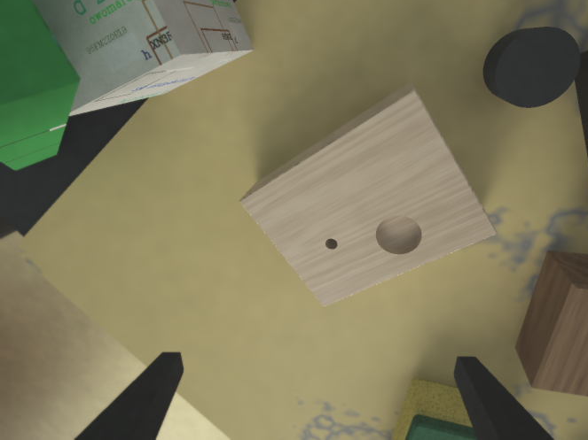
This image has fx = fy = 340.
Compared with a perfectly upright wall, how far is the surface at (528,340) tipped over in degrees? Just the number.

0

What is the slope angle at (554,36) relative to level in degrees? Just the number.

0

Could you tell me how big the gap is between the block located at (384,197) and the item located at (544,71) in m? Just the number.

0.021

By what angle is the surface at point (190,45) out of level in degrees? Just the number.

90

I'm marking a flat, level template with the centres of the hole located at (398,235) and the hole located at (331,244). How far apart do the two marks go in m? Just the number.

0.026

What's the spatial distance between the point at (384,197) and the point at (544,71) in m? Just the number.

0.062

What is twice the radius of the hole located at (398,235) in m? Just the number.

0.017

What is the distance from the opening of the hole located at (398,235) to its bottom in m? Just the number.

0.004

